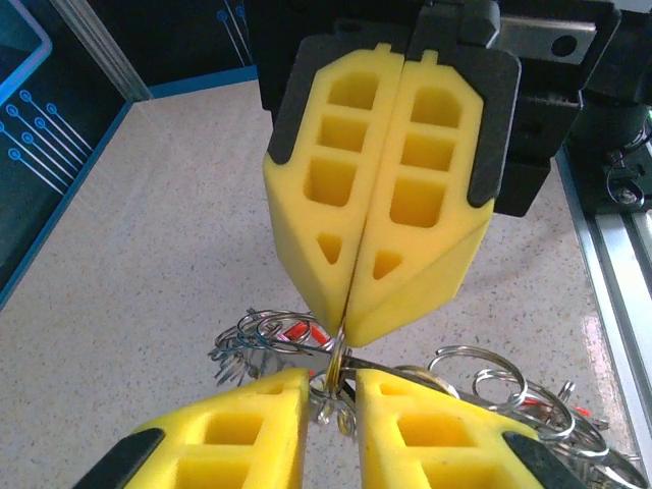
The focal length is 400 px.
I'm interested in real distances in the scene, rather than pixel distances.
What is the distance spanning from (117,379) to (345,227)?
43.3 cm

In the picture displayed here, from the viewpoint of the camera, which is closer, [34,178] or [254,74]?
[34,178]

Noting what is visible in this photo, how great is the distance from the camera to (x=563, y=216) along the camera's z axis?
1.276 ft

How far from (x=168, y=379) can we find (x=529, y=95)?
40.6 centimetres

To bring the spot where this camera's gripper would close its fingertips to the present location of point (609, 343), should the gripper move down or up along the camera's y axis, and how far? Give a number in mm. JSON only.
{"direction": "down", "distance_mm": 46}

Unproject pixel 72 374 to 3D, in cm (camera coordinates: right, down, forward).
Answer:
(-28.3, 14.6, 43.9)

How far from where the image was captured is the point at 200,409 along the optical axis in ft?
0.230

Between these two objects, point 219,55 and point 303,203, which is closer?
point 303,203

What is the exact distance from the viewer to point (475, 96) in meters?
0.087

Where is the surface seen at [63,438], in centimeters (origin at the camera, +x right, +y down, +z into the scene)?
(-26.5, 19.6, 39.6)

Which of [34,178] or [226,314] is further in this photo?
[34,178]

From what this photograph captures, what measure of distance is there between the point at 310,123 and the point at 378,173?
20 millimetres

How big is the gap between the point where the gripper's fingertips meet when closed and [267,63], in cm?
9.9

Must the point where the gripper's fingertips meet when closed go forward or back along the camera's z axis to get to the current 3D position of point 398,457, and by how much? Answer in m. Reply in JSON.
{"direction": "back", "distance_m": 0.036}

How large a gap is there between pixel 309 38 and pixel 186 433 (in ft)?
0.294

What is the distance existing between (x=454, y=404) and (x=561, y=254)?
356 millimetres

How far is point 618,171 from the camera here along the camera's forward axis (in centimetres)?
38.6

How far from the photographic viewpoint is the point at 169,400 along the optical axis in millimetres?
389

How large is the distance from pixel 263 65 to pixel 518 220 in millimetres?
350

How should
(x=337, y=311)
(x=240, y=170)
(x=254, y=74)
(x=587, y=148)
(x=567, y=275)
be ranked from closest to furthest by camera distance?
(x=337, y=311) < (x=567, y=275) < (x=587, y=148) < (x=240, y=170) < (x=254, y=74)

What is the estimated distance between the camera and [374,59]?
3.65 inches

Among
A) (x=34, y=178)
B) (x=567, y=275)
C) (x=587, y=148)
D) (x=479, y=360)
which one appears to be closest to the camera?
(x=479, y=360)

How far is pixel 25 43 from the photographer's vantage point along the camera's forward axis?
62.9 cm

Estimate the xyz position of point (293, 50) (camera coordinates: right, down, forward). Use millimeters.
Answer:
(-10, -58, 118)

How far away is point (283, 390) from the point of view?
0.078m

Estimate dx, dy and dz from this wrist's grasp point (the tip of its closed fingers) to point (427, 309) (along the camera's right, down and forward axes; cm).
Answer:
(2.3, -1.9, 0.1)

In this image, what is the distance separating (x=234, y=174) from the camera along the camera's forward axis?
566 mm
